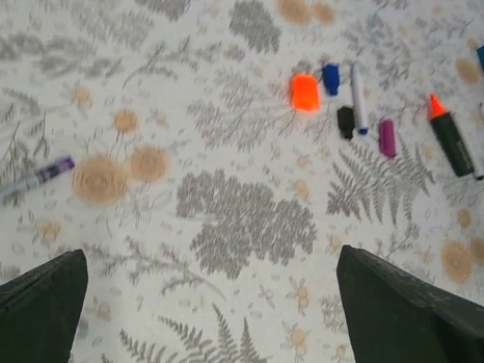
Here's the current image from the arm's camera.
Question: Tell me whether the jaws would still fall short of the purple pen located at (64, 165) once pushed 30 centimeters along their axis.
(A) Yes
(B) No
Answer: B

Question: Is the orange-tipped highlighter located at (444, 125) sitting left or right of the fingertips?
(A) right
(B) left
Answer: A

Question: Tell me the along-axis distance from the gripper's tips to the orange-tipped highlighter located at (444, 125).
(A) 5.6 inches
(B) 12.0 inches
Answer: B

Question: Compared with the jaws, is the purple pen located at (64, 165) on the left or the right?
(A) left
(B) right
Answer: A

